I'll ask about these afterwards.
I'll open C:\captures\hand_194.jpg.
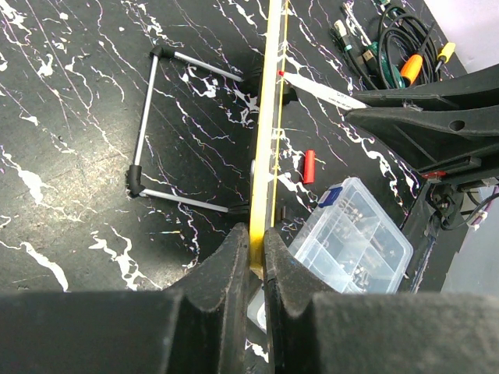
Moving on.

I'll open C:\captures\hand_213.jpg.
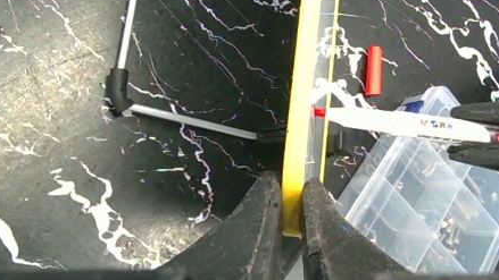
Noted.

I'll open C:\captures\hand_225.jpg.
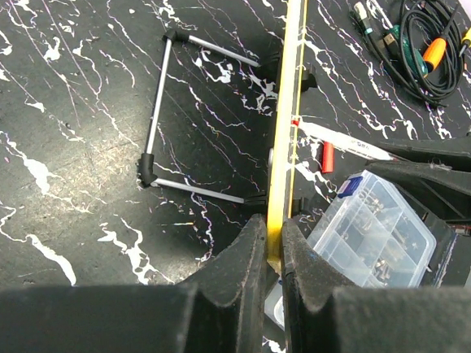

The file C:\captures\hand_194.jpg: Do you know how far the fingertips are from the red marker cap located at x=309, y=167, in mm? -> 271 millimeters
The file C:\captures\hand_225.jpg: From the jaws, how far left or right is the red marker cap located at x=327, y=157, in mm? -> right: 59 millimeters
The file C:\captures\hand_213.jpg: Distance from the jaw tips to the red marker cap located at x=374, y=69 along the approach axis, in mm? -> 208 millimeters
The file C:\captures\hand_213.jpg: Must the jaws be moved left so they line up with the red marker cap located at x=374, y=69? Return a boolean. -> false
